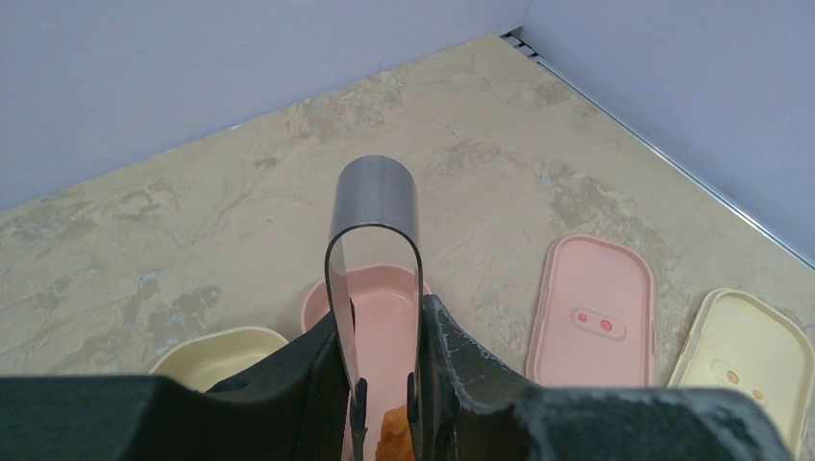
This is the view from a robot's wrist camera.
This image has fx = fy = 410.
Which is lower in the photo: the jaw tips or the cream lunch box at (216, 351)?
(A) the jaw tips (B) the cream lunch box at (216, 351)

(B) the cream lunch box at (216, 351)

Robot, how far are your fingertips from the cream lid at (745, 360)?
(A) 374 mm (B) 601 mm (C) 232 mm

(A) 374 mm

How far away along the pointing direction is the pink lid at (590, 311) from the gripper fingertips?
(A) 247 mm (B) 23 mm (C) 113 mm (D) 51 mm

(C) 113 mm

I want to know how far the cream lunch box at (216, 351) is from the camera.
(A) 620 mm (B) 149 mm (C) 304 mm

(C) 304 mm

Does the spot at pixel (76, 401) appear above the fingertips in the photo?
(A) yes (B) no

(B) no

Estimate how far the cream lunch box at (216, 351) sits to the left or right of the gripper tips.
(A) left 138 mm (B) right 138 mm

(A) left 138 mm

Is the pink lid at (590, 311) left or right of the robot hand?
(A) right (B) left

(A) right

